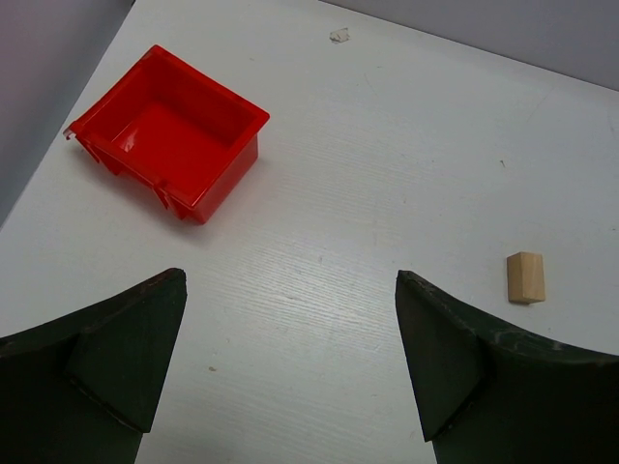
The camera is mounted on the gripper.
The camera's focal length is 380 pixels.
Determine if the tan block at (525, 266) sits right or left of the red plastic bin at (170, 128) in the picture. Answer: right
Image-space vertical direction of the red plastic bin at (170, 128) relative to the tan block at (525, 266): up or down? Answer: up
